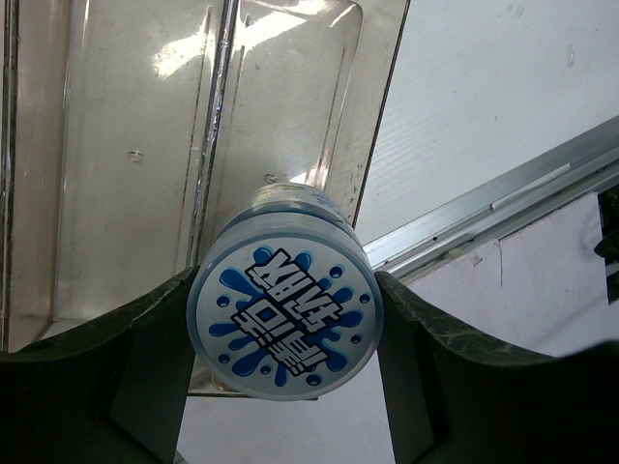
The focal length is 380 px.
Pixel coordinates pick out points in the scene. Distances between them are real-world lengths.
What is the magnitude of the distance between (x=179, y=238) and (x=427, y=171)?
0.172 meters

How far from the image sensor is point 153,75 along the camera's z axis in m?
0.211

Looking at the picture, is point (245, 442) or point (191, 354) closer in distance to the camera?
point (191, 354)

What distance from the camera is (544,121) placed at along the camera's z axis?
272mm

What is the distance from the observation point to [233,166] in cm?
23.4

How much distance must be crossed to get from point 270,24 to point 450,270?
20.8cm

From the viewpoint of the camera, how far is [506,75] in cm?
25.7

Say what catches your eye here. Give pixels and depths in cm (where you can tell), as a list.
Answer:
- clear compartmented tray (136,145)
- blue splash label (285,324): 12.2 cm

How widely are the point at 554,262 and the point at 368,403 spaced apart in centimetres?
19.0

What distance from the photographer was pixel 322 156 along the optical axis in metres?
0.244

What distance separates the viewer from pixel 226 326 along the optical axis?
0.121 meters

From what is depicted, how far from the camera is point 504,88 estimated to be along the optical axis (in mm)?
259

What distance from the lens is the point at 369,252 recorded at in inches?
10.75

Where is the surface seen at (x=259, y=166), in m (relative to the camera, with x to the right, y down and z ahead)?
(-0.027, -0.043, 0.237)

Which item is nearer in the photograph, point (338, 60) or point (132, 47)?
point (132, 47)

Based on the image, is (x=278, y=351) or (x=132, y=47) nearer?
(x=278, y=351)

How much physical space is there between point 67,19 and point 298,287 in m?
0.192

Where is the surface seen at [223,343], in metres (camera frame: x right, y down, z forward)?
(-0.025, 0.035, 0.123)
